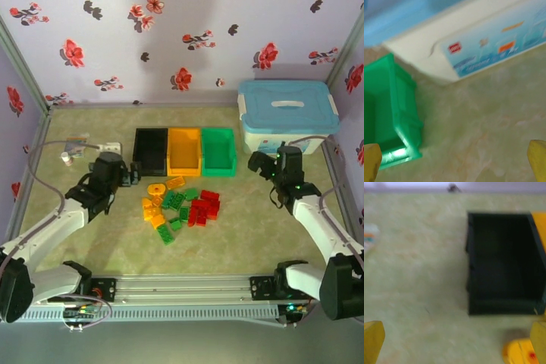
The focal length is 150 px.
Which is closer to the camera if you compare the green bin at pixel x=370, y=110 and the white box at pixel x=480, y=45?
white box

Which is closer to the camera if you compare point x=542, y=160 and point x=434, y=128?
point x=542, y=160

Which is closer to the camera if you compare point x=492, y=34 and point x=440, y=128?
point x=492, y=34

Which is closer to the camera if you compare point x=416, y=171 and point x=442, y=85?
point x=416, y=171

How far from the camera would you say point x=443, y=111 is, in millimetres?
270

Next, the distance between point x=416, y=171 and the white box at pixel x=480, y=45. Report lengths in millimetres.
224

